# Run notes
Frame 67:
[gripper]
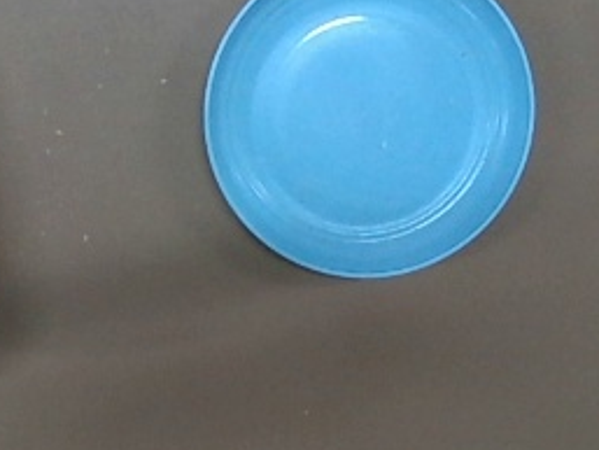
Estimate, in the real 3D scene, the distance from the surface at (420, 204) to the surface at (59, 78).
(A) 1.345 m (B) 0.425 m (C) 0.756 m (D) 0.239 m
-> D
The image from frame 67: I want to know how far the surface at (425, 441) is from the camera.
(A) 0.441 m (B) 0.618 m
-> B
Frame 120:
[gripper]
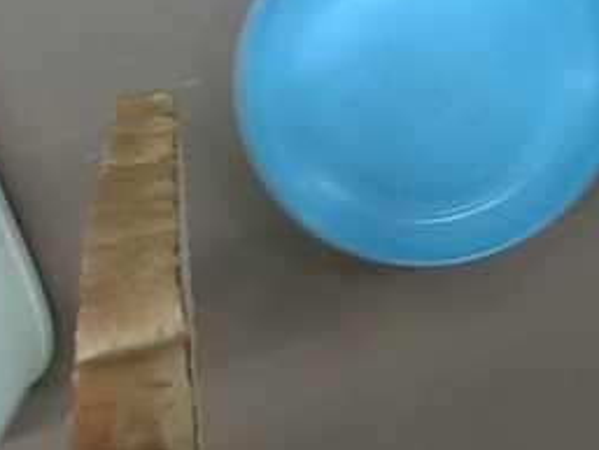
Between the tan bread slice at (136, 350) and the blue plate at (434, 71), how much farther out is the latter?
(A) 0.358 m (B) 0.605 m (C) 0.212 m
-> A
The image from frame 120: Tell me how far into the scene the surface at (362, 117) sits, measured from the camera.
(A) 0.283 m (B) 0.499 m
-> B
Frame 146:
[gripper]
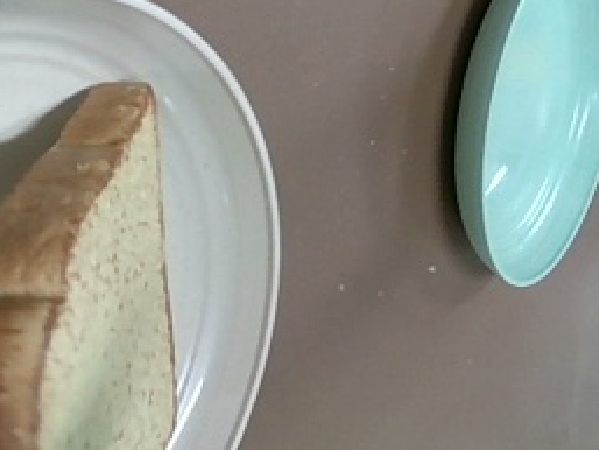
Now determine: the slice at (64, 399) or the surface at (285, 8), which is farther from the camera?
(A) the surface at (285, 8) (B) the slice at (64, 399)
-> A
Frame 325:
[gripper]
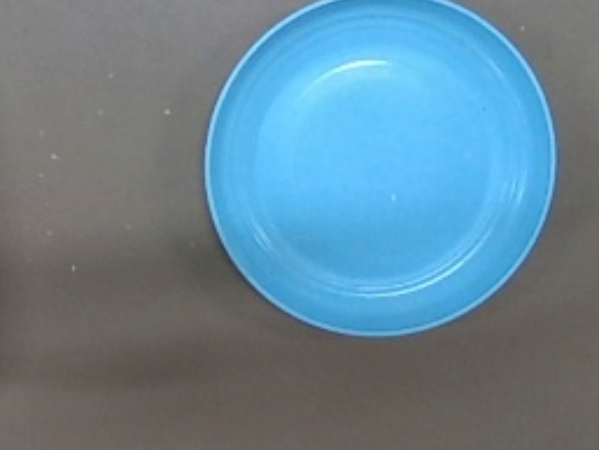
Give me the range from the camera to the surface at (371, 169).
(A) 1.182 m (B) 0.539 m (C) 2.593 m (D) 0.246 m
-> B
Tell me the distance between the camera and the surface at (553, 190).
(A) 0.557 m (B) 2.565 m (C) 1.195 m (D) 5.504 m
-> A
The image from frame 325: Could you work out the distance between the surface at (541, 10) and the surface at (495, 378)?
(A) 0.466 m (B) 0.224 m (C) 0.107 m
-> B
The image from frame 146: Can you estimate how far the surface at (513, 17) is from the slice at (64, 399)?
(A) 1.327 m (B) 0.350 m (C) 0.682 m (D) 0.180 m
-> B
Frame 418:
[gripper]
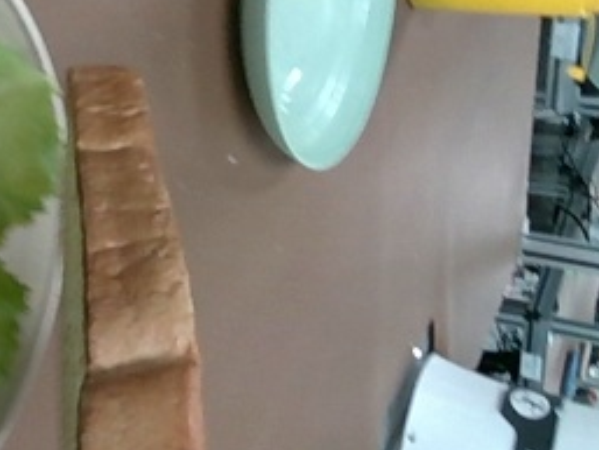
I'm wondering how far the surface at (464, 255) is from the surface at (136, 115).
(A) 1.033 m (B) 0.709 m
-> A
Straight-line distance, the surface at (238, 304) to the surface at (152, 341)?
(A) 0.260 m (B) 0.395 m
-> B
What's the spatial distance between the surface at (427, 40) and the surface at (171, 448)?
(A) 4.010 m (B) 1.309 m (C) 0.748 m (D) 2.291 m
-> C
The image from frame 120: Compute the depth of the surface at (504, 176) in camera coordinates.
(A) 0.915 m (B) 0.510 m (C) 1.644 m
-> B
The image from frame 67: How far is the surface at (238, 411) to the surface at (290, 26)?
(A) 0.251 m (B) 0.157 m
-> A
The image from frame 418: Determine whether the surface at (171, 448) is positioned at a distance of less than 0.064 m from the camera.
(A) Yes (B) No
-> B
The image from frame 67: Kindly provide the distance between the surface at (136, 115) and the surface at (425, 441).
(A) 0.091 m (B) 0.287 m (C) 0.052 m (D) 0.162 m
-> B
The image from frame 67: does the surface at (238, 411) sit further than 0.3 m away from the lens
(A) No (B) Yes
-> B
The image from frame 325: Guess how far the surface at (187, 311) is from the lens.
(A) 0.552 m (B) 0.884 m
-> A
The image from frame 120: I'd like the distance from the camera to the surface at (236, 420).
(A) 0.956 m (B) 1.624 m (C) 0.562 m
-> C
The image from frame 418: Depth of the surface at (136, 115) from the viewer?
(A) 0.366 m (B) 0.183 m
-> B
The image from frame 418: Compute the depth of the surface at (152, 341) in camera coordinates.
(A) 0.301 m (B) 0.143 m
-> B
